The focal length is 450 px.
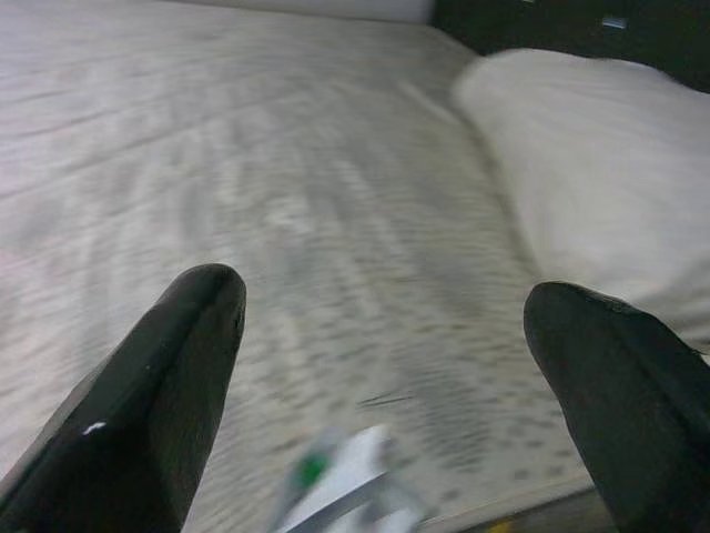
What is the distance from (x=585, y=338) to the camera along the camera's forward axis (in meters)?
0.082

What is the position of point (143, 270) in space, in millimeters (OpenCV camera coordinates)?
(-193, 3, 404)

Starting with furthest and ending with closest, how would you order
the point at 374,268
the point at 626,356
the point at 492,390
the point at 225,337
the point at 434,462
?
the point at 374,268, the point at 492,390, the point at 434,462, the point at 225,337, the point at 626,356

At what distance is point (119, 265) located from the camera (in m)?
0.404

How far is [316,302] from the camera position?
404mm

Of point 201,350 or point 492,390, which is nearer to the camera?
point 201,350

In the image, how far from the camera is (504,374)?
37.1 cm

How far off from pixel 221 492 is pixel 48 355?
6.60 inches

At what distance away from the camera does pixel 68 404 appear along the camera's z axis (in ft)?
0.198

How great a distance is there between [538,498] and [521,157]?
15.90 inches

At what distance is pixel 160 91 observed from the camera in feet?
2.357

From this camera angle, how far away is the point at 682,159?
0.421 m

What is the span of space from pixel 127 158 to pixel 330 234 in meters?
0.278

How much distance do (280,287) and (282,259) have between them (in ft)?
0.135

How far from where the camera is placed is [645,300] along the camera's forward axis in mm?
367

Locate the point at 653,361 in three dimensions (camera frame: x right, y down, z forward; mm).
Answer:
(44, 14, 67)

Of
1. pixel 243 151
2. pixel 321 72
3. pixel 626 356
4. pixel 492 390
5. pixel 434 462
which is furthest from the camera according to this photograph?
pixel 321 72

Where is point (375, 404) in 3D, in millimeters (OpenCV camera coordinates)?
(12, 101, 330)

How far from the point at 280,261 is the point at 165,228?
0.124 meters

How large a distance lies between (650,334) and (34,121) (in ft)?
2.383

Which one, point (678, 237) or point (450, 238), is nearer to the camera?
point (678, 237)

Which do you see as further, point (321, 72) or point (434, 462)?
point (321, 72)

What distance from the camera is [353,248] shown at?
1.555 feet
